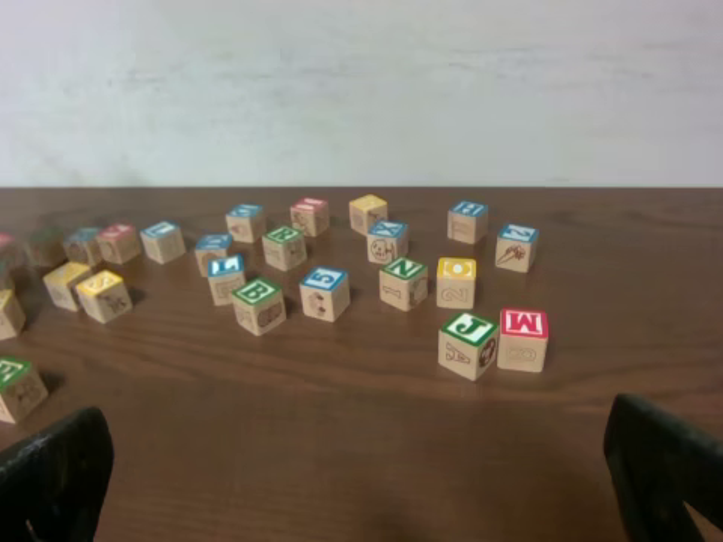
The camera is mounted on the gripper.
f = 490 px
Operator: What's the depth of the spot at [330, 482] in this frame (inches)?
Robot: 10.8 inches
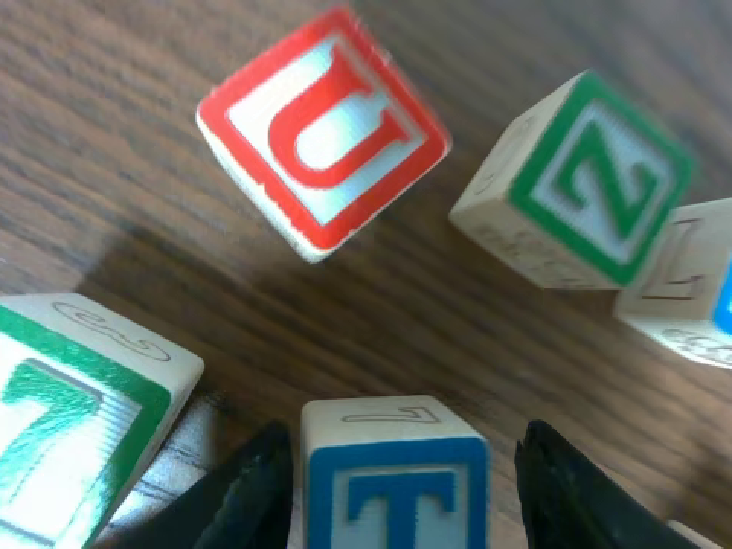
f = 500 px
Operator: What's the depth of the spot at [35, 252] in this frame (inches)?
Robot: 3.9 inches
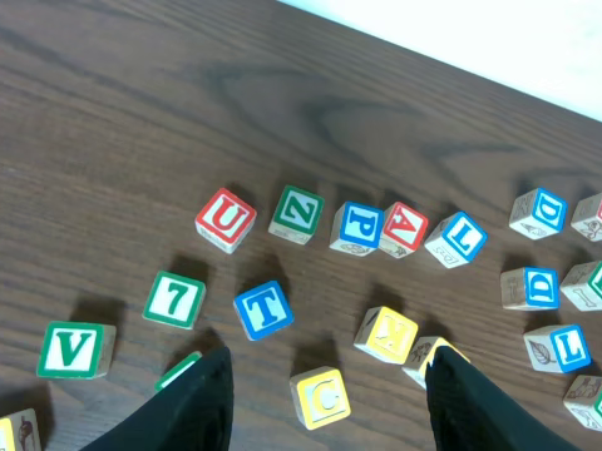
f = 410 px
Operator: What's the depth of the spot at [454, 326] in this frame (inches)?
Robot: 12.5 inches
